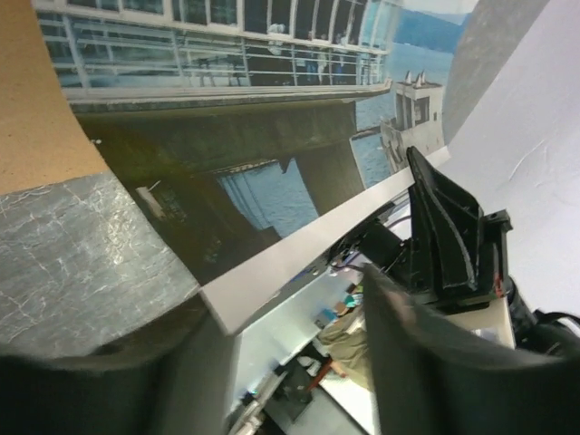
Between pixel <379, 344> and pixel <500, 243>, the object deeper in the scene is pixel <500, 243>.
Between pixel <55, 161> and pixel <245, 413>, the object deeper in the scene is pixel <245, 413>.
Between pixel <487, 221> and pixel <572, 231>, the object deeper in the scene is pixel <572, 231>.
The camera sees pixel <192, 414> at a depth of 7.8 centimeters.
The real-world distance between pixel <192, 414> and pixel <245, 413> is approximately 87.0 centimeters.
